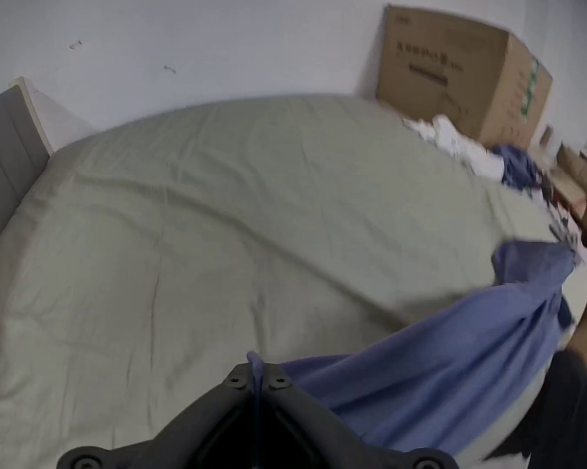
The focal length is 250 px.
- What's the distance from my viewpoint to the surface at (99, 262)?
A) 30.0 cm B) 20.2 cm C) 13.6 cm D) 44.7 cm
- A
- The surface at (154, 381) — depth?
A) 10.8 cm B) 37.5 cm C) 70.2 cm D) 20.1 cm
- D
- How far does the surface at (78, 298) lie from the point of view of this shot?
A) 4.1 cm B) 25.4 cm C) 13.8 cm D) 7.5 cm
- B
- Distance of the surface at (225, 134) from the lens?
A) 61.0 cm B) 28.3 cm C) 131.6 cm
- A
